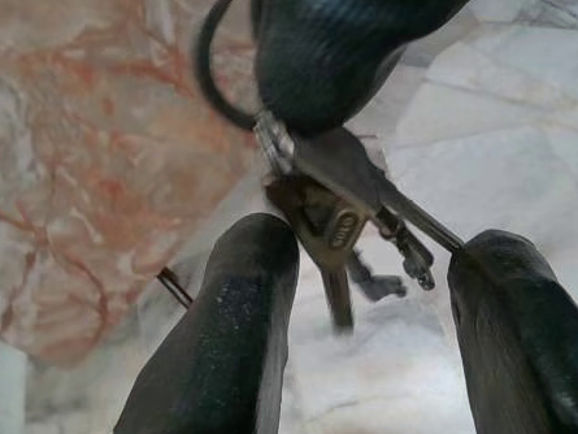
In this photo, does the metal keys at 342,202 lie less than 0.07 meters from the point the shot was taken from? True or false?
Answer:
False.
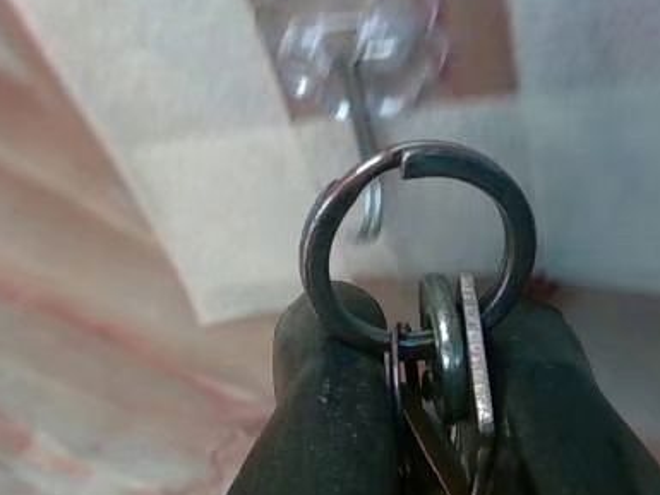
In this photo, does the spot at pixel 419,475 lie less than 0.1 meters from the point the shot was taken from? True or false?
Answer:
True.
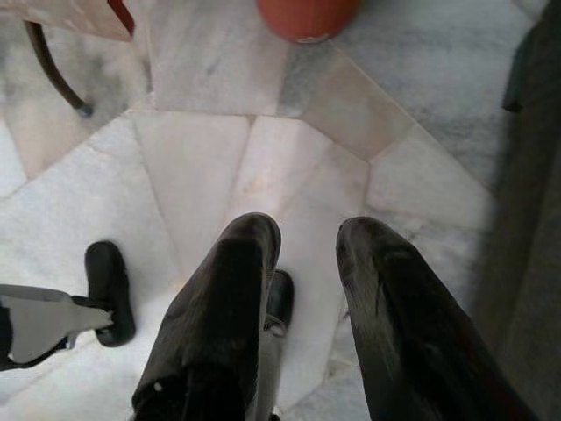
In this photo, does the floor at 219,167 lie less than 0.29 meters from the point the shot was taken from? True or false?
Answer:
False.
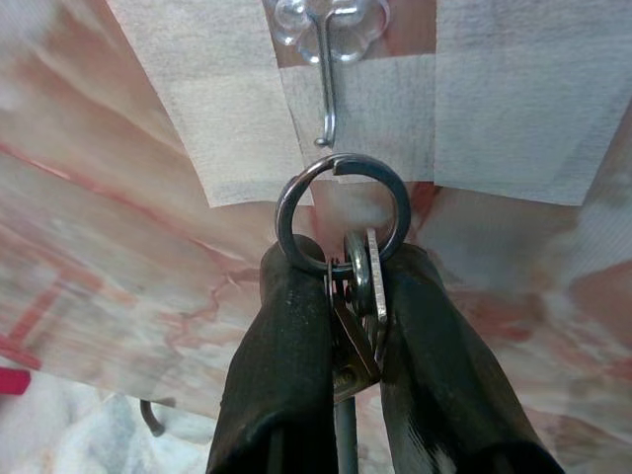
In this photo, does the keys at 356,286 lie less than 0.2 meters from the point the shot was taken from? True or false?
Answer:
True.
